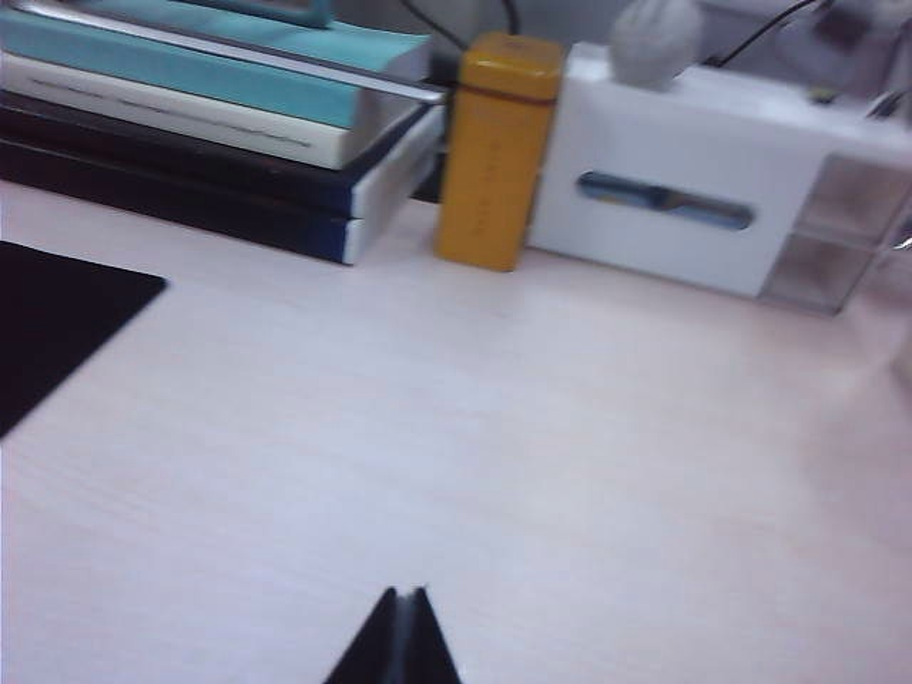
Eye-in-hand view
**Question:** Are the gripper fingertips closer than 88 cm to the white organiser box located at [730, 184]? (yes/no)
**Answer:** yes

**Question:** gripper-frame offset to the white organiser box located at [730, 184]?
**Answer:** right by 17.6 cm; down by 5.4 cm; forward by 35.9 cm

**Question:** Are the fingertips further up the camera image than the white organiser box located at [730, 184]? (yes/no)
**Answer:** no

